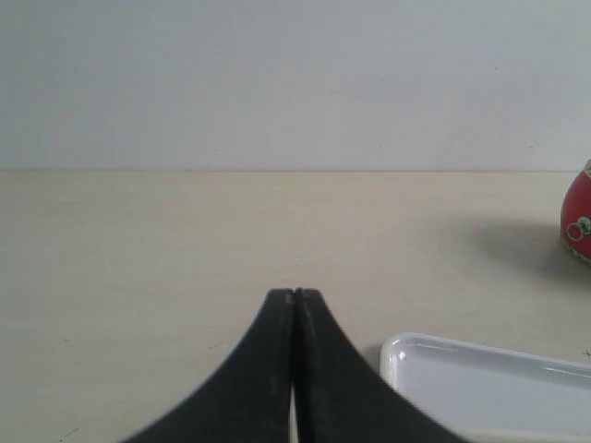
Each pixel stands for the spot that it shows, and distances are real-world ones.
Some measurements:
Distance between the spot at x=15, y=81 and the spot at x=77, y=351 please

404 mm

Distance between the spot at x=546, y=158 and the spot at x=112, y=219 please

660 mm

Distance between the spot at x=172, y=65 and the spot at x=98, y=280 please

301 mm

Let me know the depth of the spot at x=15, y=81.

596 mm

depth of the spot at x=172, y=65

604 mm

Depth reading at the spot at x=98, y=280?

450 mm

